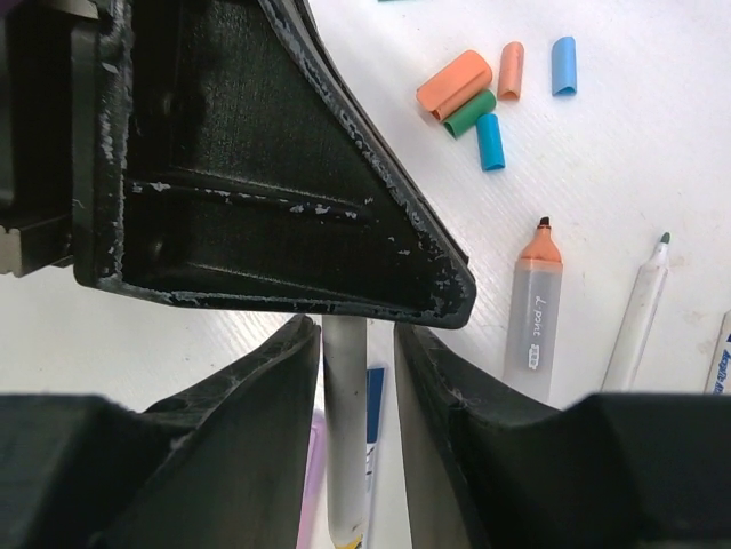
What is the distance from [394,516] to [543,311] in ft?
0.459

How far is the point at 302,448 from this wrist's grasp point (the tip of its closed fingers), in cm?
4.6

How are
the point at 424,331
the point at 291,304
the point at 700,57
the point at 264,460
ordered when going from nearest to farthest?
the point at 264,460 → the point at 291,304 → the point at 424,331 → the point at 700,57

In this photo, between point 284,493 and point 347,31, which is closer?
point 284,493

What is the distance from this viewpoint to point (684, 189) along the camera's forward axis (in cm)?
24.1

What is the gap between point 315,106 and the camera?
0.294 feet

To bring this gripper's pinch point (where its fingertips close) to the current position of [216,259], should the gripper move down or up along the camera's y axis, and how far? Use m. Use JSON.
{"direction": "up", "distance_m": 0.021}

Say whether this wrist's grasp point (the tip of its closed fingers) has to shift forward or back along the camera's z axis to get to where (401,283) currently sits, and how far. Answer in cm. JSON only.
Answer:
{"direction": "back", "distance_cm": 4.6}

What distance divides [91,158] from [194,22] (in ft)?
0.103

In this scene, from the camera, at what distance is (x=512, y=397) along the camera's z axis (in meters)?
0.080

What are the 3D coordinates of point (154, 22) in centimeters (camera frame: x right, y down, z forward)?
(-3.6, -4.3, 7.8)

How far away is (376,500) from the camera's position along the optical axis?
0.826 ft

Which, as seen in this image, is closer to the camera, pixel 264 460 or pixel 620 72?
pixel 264 460

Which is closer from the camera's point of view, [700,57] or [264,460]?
[264,460]

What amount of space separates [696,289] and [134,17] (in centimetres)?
27.5

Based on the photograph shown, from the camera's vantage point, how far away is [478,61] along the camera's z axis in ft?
0.809

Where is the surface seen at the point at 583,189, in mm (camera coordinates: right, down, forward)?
(123, -46, 249)

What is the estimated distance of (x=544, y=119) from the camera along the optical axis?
0.256m

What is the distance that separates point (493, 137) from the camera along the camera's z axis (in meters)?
0.251

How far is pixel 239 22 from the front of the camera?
0.274ft

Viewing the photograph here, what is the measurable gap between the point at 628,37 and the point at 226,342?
294 millimetres

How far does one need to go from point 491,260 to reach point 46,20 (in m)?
0.222

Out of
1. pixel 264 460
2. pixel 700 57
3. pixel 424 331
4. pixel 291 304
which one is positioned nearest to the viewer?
pixel 264 460

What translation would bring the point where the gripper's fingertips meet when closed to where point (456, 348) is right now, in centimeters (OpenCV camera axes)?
(5.5, 2.5, 10.3)

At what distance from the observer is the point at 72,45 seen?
74mm

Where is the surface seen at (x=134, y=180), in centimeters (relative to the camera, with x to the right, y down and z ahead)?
(-4.3, -1.7, 8.4)

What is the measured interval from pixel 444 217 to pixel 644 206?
109 millimetres
